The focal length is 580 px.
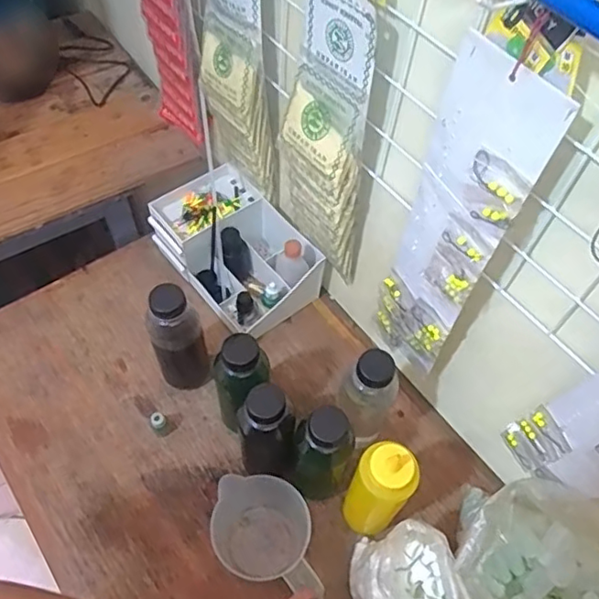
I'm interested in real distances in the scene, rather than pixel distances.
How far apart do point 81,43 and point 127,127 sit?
0.21 m

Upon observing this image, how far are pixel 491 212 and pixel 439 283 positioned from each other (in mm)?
105

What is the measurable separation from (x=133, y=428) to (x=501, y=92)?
0.58 m

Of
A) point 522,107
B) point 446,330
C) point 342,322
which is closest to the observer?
point 522,107

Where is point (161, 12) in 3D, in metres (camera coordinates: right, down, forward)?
(-0.176, -0.366, 0.734)

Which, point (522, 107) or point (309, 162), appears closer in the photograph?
point (522, 107)

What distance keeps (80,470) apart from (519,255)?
22.32 inches

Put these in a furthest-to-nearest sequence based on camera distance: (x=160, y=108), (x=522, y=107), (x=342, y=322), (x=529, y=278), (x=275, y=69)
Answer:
(x=160, y=108), (x=342, y=322), (x=275, y=69), (x=529, y=278), (x=522, y=107)

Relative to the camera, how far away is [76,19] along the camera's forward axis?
1.08m

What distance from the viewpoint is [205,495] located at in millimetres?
708

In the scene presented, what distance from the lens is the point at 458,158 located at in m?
0.46

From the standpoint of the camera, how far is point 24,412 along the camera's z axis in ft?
2.48

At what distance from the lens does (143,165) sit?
878mm

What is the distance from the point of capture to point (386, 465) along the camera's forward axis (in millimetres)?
550

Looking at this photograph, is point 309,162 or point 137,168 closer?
point 309,162

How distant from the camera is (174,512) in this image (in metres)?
0.69

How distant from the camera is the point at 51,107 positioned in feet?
3.07

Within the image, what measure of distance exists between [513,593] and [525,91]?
1.639 feet

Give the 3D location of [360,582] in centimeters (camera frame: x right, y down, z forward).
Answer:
(6.4, 29.9, 60.8)

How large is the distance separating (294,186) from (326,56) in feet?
0.57

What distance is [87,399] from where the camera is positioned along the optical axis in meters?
0.77

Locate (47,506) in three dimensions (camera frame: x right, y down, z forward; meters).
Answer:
(-0.305, 0.251, 0.695)

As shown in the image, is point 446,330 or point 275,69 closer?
point 446,330
